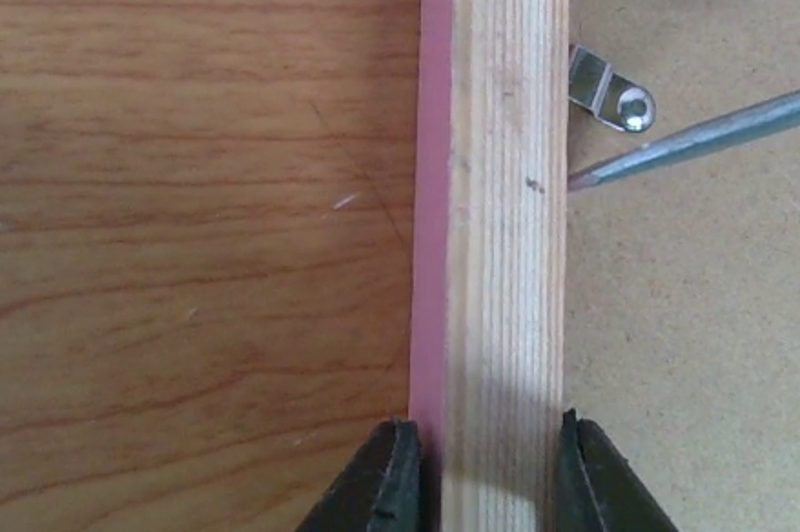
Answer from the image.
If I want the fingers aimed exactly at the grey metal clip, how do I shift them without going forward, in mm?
right 19 millimeters, up 42 millimeters
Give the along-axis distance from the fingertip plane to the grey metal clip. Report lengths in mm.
~30 millimeters
